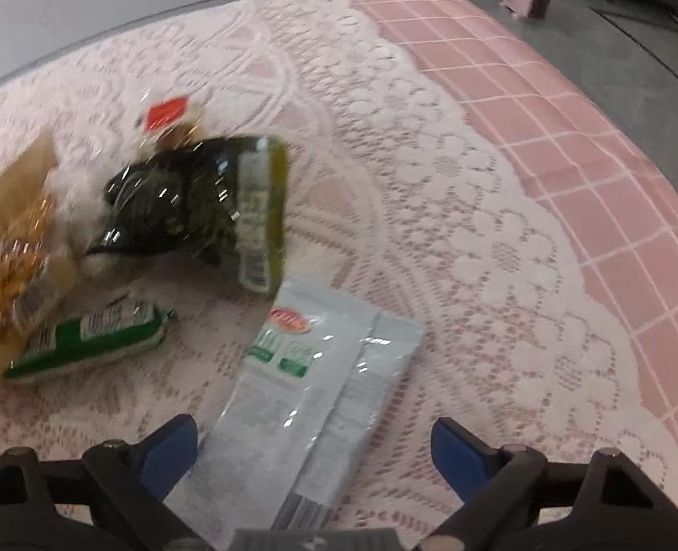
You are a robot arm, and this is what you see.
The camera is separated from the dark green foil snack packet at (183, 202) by 170 mm.
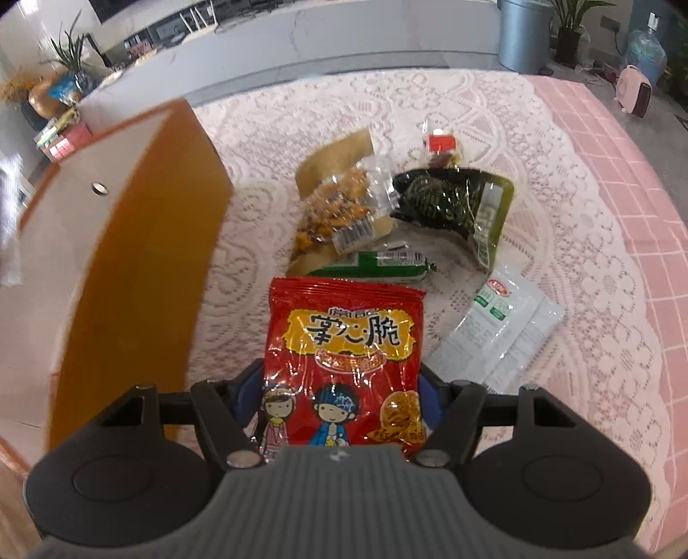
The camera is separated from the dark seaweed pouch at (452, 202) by 209 mm.
